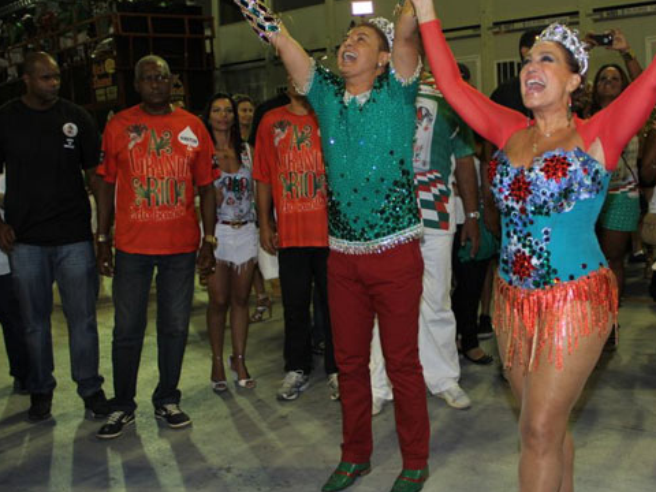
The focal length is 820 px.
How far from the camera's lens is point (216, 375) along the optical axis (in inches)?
208

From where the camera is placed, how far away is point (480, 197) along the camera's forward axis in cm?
587

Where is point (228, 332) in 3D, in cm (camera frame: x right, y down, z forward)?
(-81, 72, 692)

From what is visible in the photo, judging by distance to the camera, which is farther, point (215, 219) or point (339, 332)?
point (215, 219)

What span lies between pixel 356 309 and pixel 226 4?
74.5 feet

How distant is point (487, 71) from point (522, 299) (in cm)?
1555

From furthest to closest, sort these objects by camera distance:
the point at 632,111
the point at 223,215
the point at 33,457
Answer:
the point at 223,215 → the point at 33,457 → the point at 632,111

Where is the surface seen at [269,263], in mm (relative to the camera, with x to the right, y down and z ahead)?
(-415, 122, 5984)

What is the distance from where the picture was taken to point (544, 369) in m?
2.66

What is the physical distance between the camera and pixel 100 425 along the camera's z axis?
4.74 metres

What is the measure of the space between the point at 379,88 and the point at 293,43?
42cm

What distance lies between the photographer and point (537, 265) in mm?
2724

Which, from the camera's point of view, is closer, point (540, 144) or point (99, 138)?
point (540, 144)

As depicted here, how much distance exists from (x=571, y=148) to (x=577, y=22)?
14.7 meters

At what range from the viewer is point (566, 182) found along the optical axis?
263cm

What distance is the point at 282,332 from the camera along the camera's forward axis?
6.66 m

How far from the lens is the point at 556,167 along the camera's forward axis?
104 inches

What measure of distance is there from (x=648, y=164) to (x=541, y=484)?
368 cm

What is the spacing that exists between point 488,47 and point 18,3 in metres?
26.1

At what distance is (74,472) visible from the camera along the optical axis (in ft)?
13.4

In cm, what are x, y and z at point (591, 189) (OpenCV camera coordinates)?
(86, -18, 264)

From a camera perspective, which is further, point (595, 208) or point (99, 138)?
point (99, 138)

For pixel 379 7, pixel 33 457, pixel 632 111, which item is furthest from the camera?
pixel 379 7
